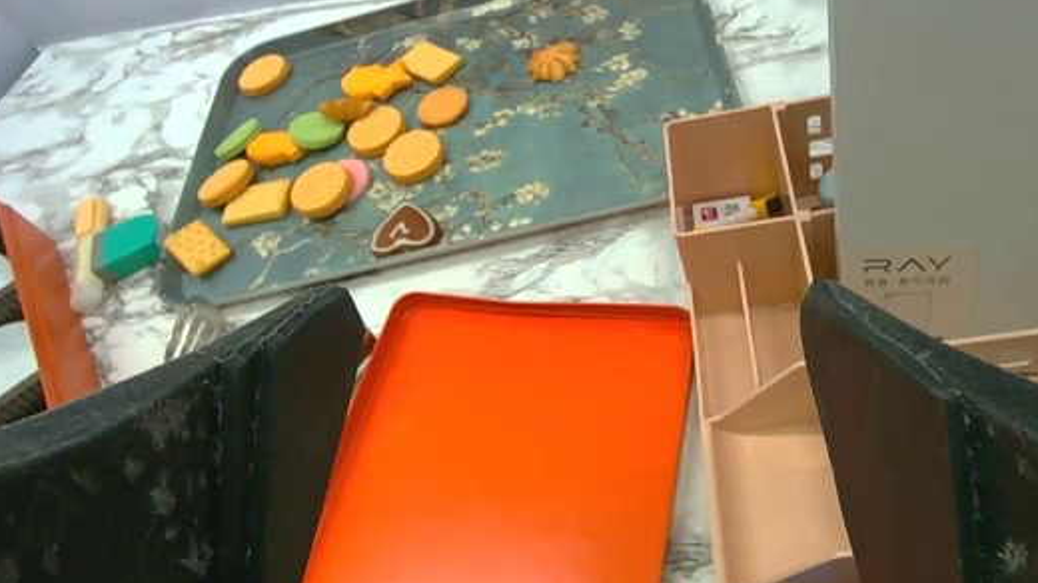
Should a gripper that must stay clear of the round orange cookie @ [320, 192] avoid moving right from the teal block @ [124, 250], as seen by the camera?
Yes
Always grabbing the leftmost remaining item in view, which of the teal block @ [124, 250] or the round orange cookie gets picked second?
The round orange cookie
